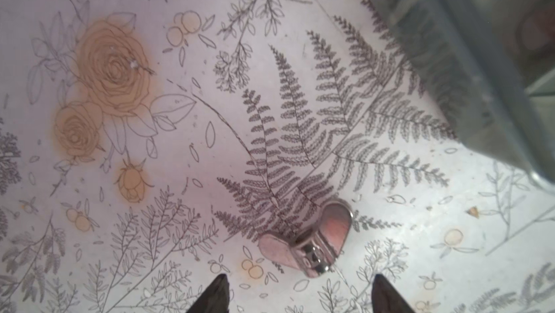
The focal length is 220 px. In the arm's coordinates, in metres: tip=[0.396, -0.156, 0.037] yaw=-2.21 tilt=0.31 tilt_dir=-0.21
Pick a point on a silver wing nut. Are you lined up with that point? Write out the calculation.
Silver wing nut: pixel (310, 245)
Where the gripper would land: (305, 257)
Offset right in the image ≈ 0.003 m
Offset up in the image ≈ 0.006 m
Image right, in the arm's axes = (cos(yaw), sin(yaw)) = (cos(-2.21), sin(-2.21)) = (-0.597, -0.803)
Image up, in the arm's axes = (-sin(yaw), cos(yaw)) = (0.803, -0.597)
Move = offset right × image right + offset up × image up = 0.003 × (-0.597, -0.803) + 0.006 × (0.803, -0.597) = (0.003, -0.006) m
New position = tip + move = (0.396, -0.156) + (0.003, -0.006) = (0.399, -0.162) m
Length of the move = √(0.003² + (-0.006)²) = 0.007 m
Lined up (within 0.02 m)? 0.007 < 0.02, so yes
